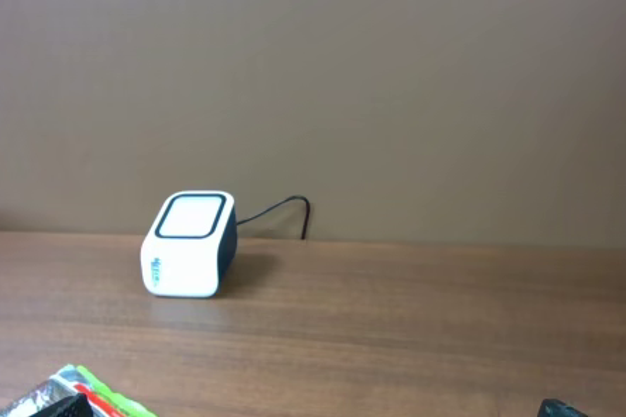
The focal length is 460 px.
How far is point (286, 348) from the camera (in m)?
0.422
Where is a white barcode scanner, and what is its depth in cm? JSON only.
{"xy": [191, 240], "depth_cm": 50.3}
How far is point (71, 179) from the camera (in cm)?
67.7
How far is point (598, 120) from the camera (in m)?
0.518
